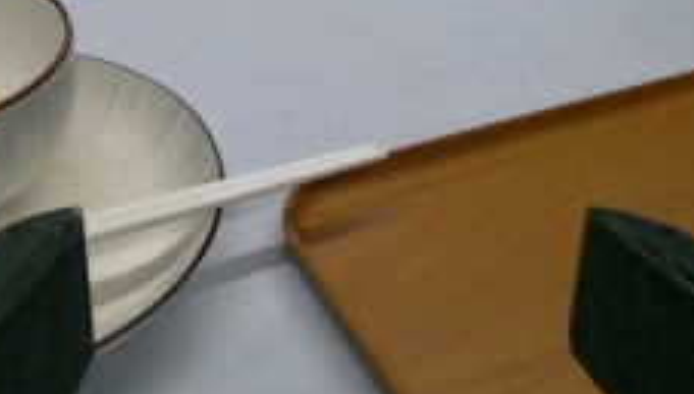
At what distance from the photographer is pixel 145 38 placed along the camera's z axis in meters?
0.365

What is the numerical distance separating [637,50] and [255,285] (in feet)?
1.025

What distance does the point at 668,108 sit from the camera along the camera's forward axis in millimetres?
382

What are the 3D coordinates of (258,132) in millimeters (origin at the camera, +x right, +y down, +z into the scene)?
(-43, -30, 314)

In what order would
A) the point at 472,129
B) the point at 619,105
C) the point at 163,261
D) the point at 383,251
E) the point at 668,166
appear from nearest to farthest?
the point at 163,261, the point at 383,251, the point at 472,129, the point at 668,166, the point at 619,105

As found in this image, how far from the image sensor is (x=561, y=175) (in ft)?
1.050

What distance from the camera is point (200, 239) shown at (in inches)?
8.58

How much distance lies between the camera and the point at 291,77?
1.167 ft

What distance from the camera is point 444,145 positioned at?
0.308 metres

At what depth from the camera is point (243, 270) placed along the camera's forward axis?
0.248 m

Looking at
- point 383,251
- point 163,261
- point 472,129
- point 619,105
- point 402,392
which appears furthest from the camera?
point 619,105

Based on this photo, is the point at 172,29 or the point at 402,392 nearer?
the point at 402,392

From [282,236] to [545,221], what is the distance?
11.3 centimetres

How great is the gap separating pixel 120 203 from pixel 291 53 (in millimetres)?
156

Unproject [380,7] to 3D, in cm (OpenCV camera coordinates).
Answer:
(2.0, -12.2, 43.4)

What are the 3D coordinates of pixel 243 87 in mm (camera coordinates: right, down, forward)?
(-55, -57, 342)

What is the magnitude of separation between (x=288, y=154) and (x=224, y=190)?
8.3 cm

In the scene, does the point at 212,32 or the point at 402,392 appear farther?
the point at 212,32

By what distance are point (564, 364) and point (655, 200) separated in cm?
11.7

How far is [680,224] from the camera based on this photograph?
306 millimetres

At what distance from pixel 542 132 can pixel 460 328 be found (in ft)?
0.458

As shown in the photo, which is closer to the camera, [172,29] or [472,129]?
[472,129]

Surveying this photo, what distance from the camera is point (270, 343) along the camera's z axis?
0.738 feet
